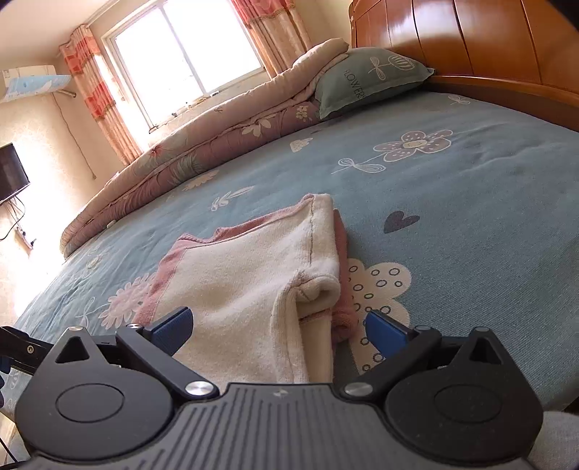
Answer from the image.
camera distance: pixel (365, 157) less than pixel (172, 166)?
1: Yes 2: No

1

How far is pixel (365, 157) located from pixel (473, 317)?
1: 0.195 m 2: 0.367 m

2

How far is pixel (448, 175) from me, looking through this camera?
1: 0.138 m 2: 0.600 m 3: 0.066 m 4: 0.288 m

4

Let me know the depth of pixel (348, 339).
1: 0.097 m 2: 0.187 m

2

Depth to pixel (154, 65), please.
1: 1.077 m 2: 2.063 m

2

